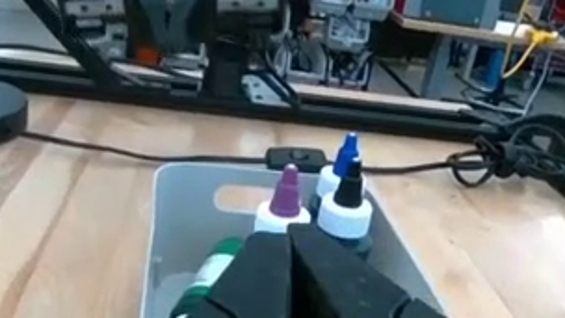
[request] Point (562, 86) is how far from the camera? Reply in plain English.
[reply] The camera is 396.6 cm from point (562, 86).
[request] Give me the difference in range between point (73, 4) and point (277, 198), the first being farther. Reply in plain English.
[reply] Roughly 16.6 cm.
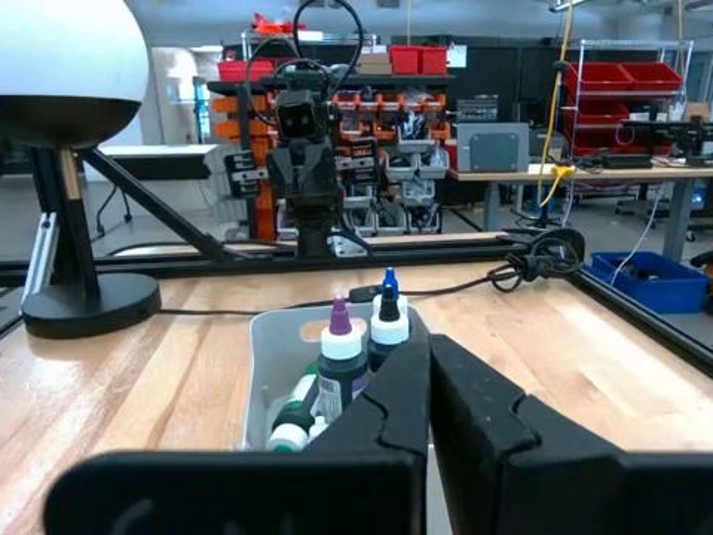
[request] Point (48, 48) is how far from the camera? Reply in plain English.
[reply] The camera is 48.1 cm from point (48, 48).
